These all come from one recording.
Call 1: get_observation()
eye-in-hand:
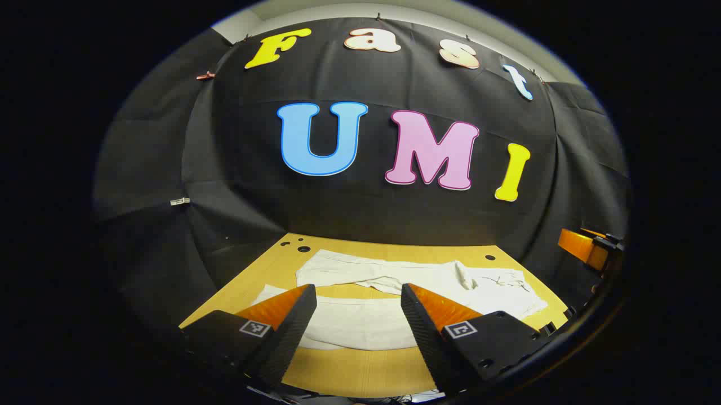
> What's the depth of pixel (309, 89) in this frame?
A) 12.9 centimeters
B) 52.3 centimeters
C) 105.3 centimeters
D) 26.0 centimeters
B
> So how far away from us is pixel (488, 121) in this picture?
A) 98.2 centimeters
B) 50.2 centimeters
B
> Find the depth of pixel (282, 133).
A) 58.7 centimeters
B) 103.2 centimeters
A
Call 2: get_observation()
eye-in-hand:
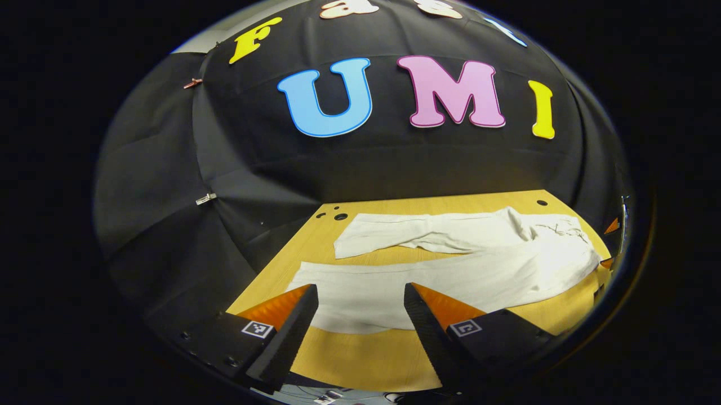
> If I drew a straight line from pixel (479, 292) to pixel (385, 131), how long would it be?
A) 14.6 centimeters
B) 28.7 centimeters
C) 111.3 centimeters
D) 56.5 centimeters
D
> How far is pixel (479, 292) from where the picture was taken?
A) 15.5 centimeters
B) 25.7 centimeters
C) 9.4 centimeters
B
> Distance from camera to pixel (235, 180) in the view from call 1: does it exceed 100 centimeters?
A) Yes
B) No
B
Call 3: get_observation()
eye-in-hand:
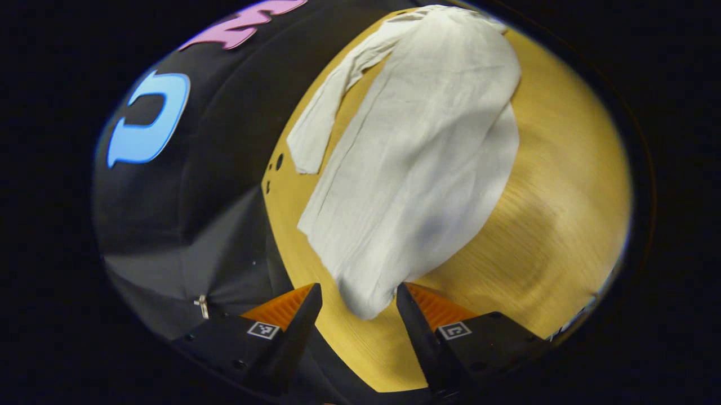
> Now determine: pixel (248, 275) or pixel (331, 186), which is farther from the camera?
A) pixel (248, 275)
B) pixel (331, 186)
A
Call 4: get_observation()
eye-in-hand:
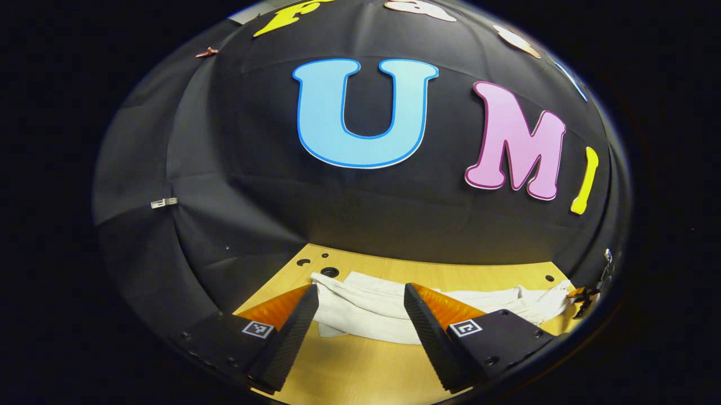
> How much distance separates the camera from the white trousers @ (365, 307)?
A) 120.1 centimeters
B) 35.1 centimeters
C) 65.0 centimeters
B
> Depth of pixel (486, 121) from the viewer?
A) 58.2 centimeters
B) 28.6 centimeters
B
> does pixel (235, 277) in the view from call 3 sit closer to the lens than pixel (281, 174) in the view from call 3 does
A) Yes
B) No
B
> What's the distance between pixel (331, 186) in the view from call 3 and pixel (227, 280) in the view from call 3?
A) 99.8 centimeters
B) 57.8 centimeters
B
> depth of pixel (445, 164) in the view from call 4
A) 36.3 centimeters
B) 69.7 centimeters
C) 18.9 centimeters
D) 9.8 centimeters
A
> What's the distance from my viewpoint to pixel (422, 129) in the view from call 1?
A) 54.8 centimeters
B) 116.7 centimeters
A
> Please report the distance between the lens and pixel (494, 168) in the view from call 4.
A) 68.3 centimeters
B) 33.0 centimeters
B
